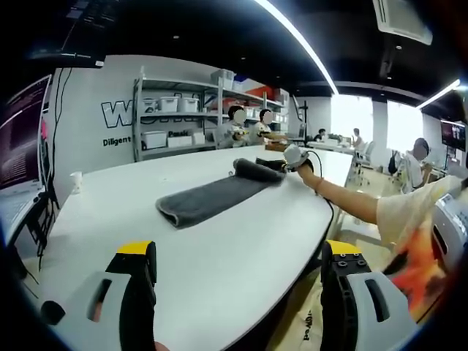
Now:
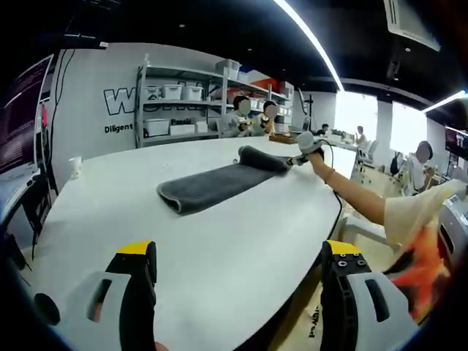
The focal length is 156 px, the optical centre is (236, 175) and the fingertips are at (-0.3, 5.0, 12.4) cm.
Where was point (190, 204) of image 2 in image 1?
[187, 218]
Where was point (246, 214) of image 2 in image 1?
[240, 225]
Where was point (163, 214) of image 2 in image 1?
[162, 228]
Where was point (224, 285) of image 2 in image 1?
[218, 292]
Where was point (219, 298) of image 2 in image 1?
[214, 304]
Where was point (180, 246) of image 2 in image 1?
[179, 258]
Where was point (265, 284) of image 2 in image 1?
[256, 289]
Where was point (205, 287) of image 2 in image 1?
[201, 294]
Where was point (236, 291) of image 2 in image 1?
[230, 296]
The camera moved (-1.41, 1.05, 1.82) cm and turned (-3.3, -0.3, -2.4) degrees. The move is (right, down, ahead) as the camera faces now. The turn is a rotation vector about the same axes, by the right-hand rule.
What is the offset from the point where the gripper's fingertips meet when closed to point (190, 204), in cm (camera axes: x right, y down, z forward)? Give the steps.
Match in image 1: (187, 218)
Lens distortion: small
Corrected for the turn = (187, 218) rotated by (3.3, 0.3, 2.4) degrees = (187, 206)
Disparity in x = 187 - 190 = -3 px, too small to triangulate
Estimated depth ≈ 30.0 cm
Right of the camera ≈ -9.4 cm
Down from the camera ≈ 5.8 cm
Offset = (right, down, depth) - fingertips = (-9.4, 5.8, 30.0) - (-0.3, 5.0, 12.4) = (-9.1, 0.8, 17.6) cm
Between the fingers? no
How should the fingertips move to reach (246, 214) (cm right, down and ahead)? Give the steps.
Match in image 1: (240, 225)
Lens distortion: small
Corrected for the turn = (240, 225) rotated by (3.3, 0.3, 2.4) degrees = (239, 215)
Disparity in x = 239 - 246 = -7 px, too small to triangulate
Estimated depth ≈ 30.2 cm
Right of the camera ≈ 1.8 cm
Down from the camera ≈ 7.7 cm
Offset = (right, down, depth) - fingertips = (1.8, 7.7, 30.2) - (-0.3, 5.0, 12.4) = (2.1, 2.7, 17.8) cm
Between the fingers? no
